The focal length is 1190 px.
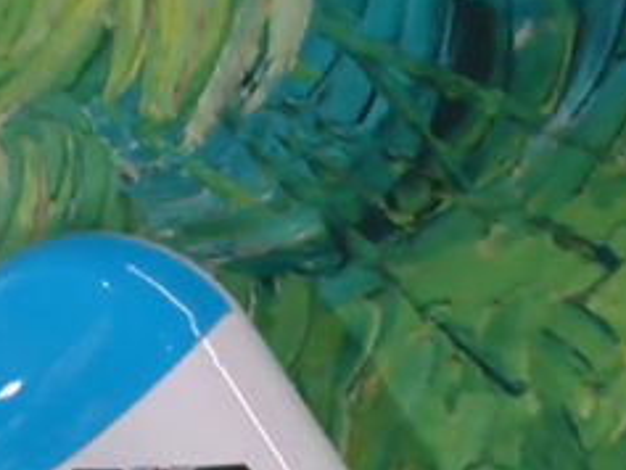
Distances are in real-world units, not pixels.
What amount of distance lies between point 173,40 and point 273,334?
9.1 centimetres

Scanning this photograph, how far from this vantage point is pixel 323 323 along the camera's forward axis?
35.1cm

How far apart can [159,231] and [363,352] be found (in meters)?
0.07

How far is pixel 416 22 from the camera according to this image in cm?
33.2

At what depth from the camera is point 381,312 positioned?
348 mm

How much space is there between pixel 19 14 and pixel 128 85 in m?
0.04

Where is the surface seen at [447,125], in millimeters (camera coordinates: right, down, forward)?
(37, -30, 335)

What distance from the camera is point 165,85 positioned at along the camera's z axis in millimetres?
346

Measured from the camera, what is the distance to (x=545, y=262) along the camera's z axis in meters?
0.34

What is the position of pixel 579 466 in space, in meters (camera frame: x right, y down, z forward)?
(0.073, 0.064, 0.346)

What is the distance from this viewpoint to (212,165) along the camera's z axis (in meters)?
0.35

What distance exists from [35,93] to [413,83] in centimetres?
11.3

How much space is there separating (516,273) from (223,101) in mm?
95

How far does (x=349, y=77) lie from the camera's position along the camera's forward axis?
1.106 feet

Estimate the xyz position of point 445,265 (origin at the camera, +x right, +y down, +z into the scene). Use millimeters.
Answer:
(37, 8, 343)

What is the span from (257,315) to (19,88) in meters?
0.10

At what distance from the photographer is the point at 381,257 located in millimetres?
345

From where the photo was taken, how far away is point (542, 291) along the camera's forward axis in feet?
1.11
